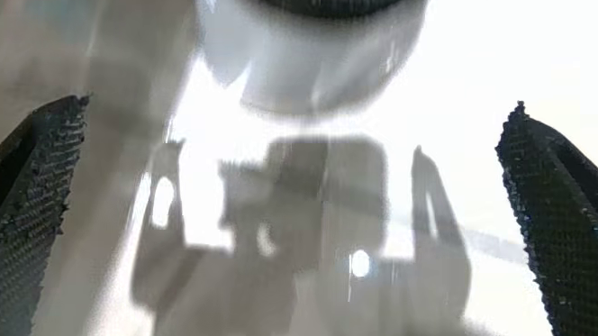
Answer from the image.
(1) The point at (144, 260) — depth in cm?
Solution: Its depth is about 24.8 centimeters.
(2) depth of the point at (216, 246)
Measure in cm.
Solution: Roughly 25.3 centimeters from the viewpoint.
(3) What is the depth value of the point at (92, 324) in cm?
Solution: Estimated at 24.1 centimeters.
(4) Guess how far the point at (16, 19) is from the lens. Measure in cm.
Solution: Around 25.4 centimeters.
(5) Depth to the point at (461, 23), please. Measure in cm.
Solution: Maybe 27.7 centimeters.
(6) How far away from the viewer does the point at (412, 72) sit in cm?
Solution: Close to 27.2 centimeters.
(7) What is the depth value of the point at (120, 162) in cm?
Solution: The point at (120, 162) sits about 25.2 centimeters away.
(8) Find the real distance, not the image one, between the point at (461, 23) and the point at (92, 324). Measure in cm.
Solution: Straight line: 21.4 centimeters.
